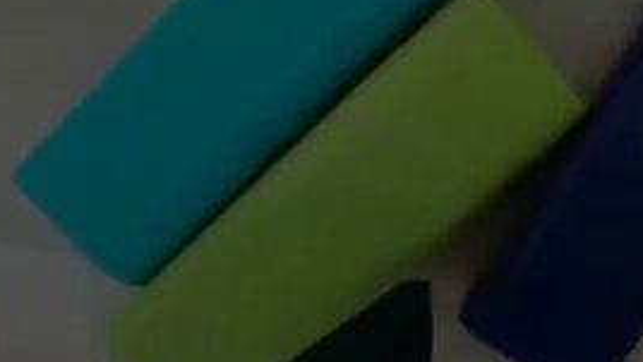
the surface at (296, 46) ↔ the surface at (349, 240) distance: 3 cm
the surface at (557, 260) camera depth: 11 cm
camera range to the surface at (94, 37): 14 cm
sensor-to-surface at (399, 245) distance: 12 cm
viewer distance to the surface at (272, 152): 12 cm
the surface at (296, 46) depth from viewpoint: 11 cm
